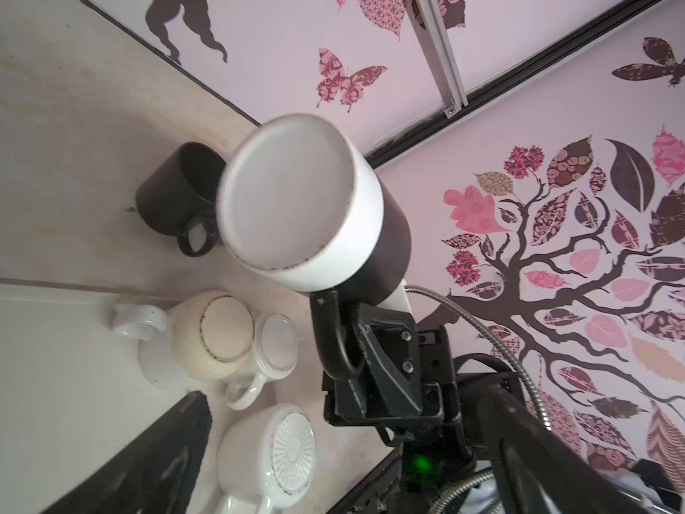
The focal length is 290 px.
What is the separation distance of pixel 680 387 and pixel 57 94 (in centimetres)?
103.4

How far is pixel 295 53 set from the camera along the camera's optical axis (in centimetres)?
58.6

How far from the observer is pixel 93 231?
31.8 cm

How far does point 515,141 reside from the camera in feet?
2.380

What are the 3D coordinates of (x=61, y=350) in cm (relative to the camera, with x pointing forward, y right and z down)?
(26.6, -25.5, 7.9)

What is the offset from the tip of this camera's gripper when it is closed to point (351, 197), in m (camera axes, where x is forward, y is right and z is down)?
(0.023, 0.004, -0.070)

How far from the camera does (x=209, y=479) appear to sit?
336mm

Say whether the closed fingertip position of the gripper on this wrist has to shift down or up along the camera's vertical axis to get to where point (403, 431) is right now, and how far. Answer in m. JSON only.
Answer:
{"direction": "down", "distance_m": 0.089}

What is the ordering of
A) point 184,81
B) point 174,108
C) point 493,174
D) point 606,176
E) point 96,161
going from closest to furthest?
point 96,161 → point 174,108 → point 184,81 → point 606,176 → point 493,174

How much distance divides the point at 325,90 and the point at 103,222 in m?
0.545

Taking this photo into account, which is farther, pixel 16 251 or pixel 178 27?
pixel 178 27

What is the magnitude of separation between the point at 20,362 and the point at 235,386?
0.193m

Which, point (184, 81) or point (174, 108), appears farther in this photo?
point (184, 81)

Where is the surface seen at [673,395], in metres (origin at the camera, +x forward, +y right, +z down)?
(0.521, 0.593, 0.232)

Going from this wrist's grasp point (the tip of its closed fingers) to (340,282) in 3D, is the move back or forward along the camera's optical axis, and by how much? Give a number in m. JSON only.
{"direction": "forward", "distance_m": 0.053}

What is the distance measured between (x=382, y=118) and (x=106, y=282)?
29.01 inches

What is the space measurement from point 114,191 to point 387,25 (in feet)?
1.900

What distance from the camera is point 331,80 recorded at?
2.176ft

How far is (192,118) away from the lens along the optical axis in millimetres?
496

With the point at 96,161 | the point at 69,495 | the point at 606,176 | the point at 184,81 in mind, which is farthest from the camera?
the point at 606,176

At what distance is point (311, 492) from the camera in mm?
448

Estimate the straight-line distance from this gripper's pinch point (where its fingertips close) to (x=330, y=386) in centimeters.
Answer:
14.5

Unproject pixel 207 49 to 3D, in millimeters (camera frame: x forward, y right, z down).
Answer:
(532, -257, -371)

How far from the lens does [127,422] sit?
0.950 ft

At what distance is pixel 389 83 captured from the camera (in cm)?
70.8

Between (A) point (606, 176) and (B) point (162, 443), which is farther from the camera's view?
(A) point (606, 176)

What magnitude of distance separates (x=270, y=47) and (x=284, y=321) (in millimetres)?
510
